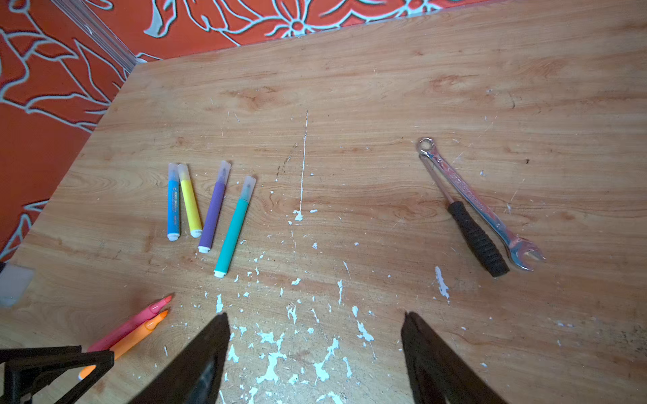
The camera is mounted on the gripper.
<question>If you stood facing the lens, would the metal wrench at (469,196) be on your right compared to the blue pen at (172,206)?
a: yes
b: no</question>
<answer>b</answer>
<question>Which way, right or left in the camera view, would the metal wrench at (469,196) need to slide to close the horizontal gap with the blue pen at (172,206)?
a: right
b: left</question>
<answer>b</answer>
<question>Someone directly behind the camera, looking where it looks, wants to face the dark-handled screwdriver at (477,241). Should they turn right or left?
a: right
b: left</question>
<answer>a</answer>
<question>Is it false that the dark-handled screwdriver at (477,241) sits right of the photo's centre?
a: yes
b: no</question>
<answer>b</answer>
<question>With a depth crop keeping only points closer than some threshold, which of the dark-handled screwdriver at (477,241) or the blue pen at (172,206) could be kept while the other is removed?
a: the dark-handled screwdriver
b: the blue pen</question>
<answer>a</answer>
